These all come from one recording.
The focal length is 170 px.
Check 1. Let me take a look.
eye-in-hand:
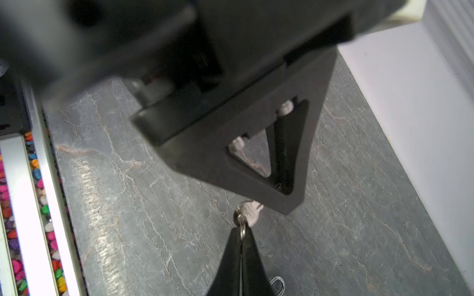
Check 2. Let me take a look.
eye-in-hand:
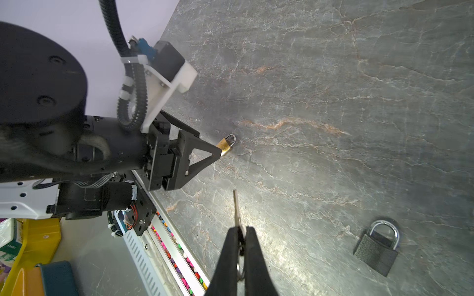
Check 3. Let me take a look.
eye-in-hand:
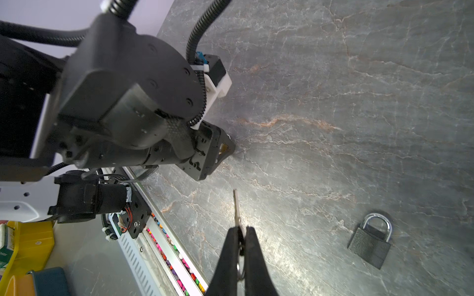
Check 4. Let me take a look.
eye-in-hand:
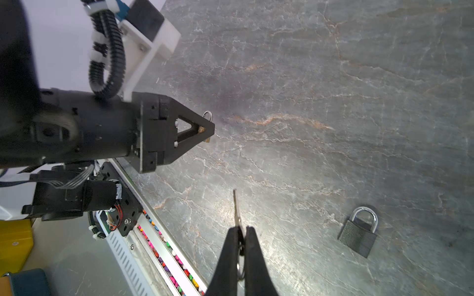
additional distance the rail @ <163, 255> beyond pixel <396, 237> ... 12.9 cm
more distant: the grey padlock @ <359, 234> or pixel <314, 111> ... Pixel <314, 111>
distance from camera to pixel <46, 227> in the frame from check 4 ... 51.0 cm
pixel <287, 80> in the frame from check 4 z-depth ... 29.2 cm
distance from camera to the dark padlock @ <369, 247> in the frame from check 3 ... 18.3 cm
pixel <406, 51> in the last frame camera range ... 22.8 cm
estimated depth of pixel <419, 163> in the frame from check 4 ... 19.8 cm
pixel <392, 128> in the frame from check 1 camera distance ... 50.2 cm
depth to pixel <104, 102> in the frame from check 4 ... 14.3 cm
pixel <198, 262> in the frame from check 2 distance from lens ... 30.2 cm
